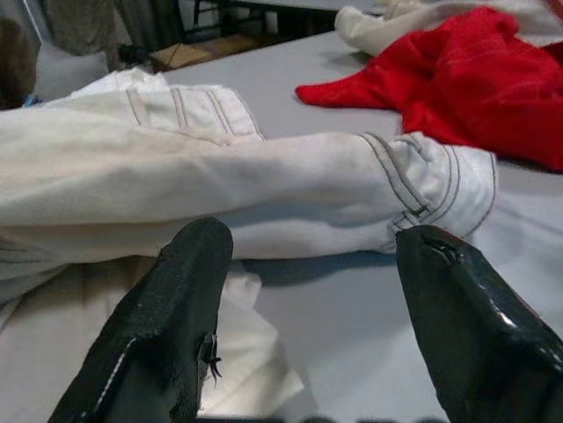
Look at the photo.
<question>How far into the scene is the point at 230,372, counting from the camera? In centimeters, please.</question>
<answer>15 cm</answer>
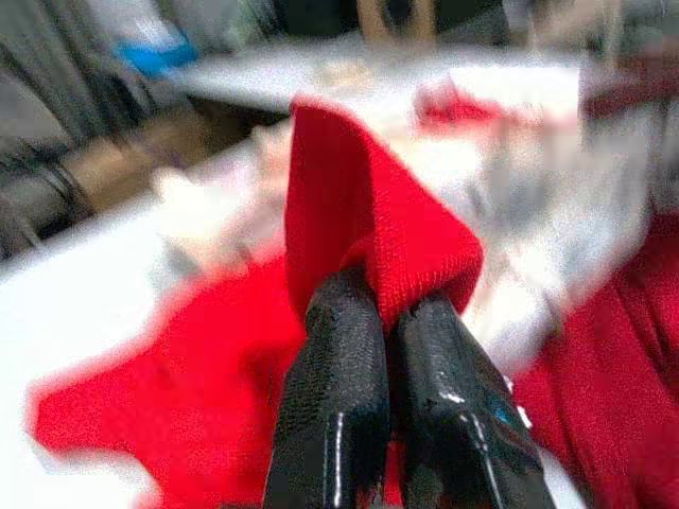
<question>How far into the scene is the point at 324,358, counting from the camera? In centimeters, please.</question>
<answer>6 cm</answer>
